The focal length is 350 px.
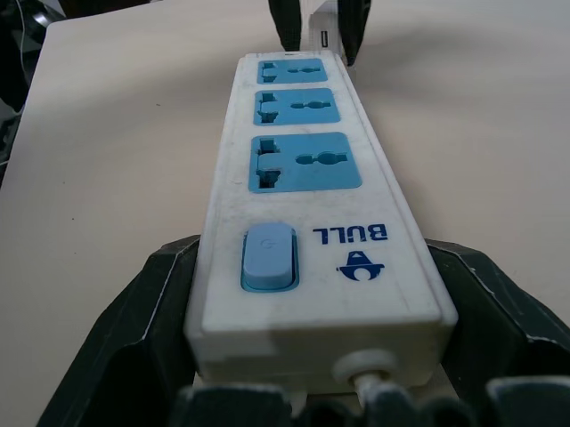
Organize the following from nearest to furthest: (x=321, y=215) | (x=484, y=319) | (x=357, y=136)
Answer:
1. (x=484, y=319)
2. (x=321, y=215)
3. (x=357, y=136)

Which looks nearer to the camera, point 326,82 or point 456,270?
point 456,270

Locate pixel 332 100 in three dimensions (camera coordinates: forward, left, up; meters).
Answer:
(0.136, -0.020, 0.044)

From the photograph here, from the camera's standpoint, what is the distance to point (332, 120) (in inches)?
4.86

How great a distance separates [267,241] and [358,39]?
19.0 centimetres

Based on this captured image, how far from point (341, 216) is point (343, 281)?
18mm

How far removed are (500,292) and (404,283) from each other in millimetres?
16

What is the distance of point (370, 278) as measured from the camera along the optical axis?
7.0 cm

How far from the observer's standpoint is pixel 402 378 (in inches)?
2.88

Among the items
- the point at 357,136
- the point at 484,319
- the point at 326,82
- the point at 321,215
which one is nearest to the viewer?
the point at 484,319

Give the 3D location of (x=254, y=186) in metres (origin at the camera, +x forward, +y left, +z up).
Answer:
(0.095, 0.007, 0.007)

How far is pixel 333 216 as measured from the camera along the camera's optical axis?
0.083 metres

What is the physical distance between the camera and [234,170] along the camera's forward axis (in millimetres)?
103

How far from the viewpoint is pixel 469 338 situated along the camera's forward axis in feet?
0.213

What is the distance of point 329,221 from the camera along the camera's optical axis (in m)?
0.082

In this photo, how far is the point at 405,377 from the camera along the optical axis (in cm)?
7.3

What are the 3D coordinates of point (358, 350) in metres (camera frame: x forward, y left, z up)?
(0.068, -0.015, -0.027)

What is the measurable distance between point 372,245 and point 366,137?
0.164 feet

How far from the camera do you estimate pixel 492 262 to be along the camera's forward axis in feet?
0.226

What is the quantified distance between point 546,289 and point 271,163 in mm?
91

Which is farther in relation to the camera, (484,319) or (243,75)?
(243,75)

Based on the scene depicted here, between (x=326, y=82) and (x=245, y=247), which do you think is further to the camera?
(x=326, y=82)
